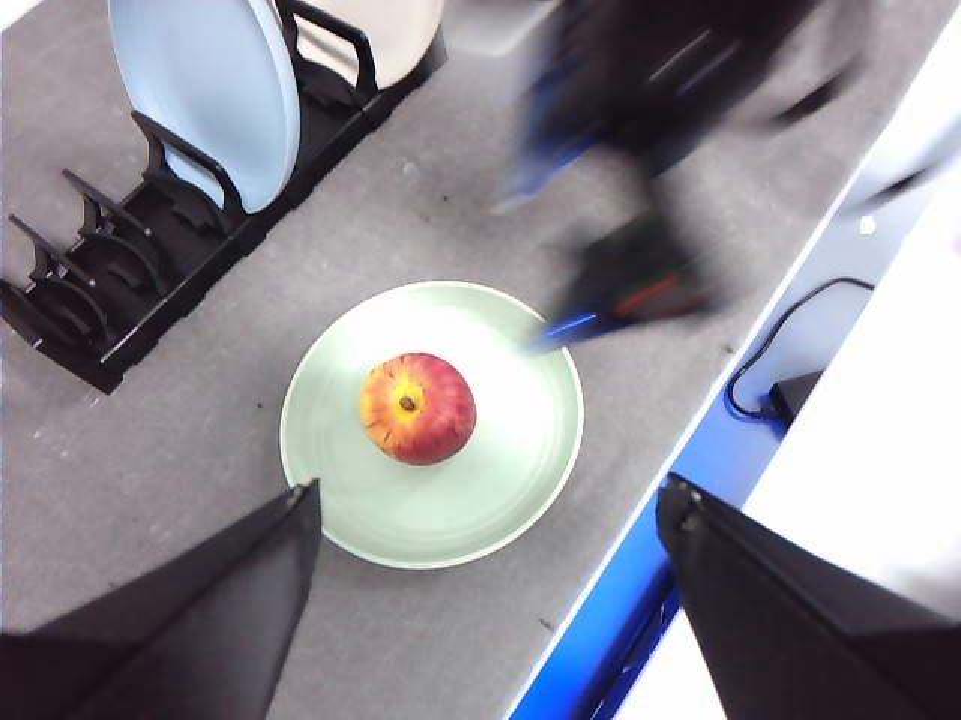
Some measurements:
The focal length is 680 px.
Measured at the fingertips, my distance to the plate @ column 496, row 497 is 31.1 centimeters.
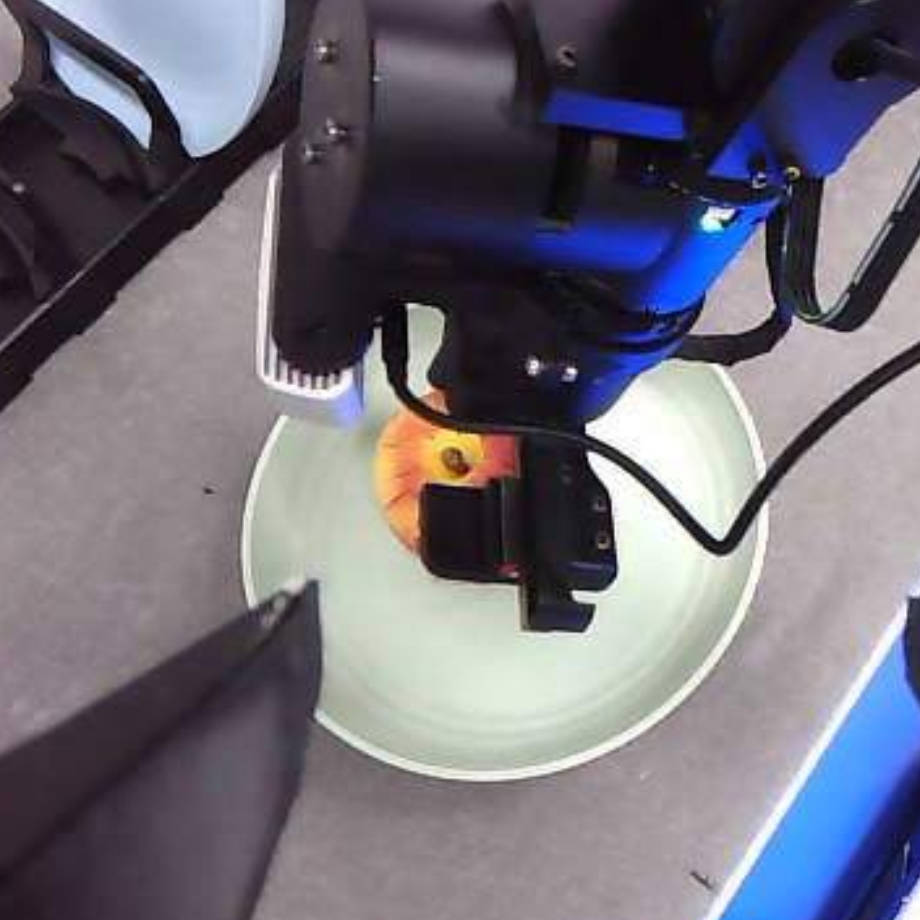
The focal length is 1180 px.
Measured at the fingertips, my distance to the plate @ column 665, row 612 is 31.6 centimeters.
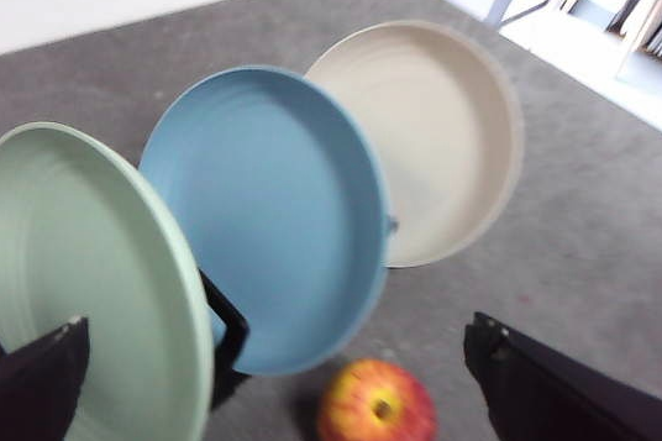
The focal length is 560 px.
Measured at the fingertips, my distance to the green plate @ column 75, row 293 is 22.5 centimeters.
